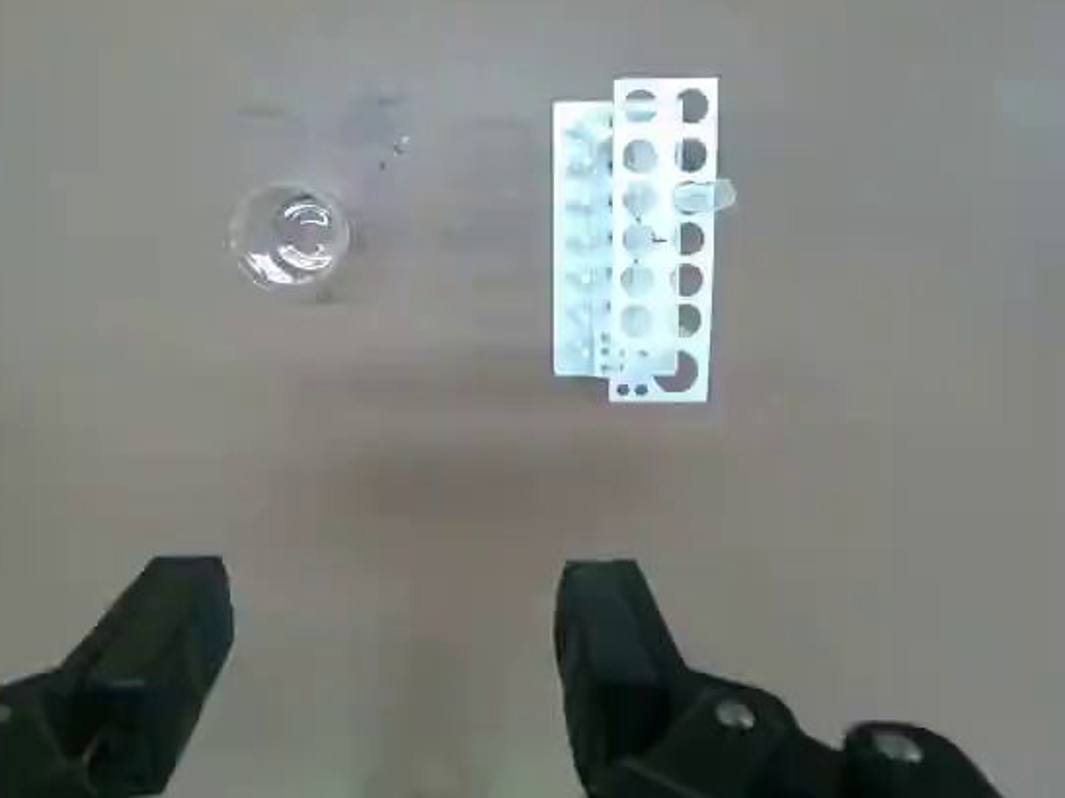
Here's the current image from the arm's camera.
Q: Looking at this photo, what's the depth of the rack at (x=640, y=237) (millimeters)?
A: Around 515 mm.
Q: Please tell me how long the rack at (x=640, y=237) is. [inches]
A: I'd put the rack at (x=640, y=237) at 8.7 in.
